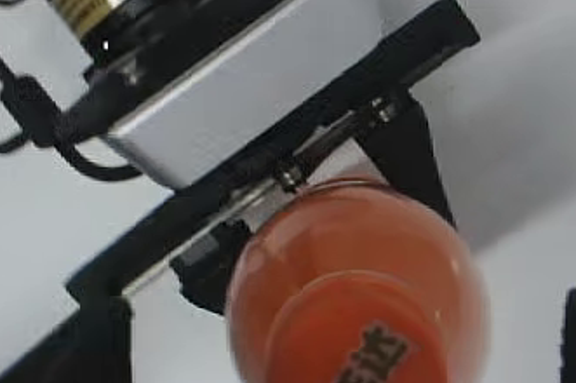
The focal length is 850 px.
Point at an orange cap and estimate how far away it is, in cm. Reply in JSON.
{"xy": [355, 369], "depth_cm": 13.8}
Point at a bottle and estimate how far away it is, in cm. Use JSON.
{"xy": [355, 295], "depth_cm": 14.1}
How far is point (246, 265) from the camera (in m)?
0.196
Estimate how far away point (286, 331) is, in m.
0.141
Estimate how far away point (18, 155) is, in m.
0.374
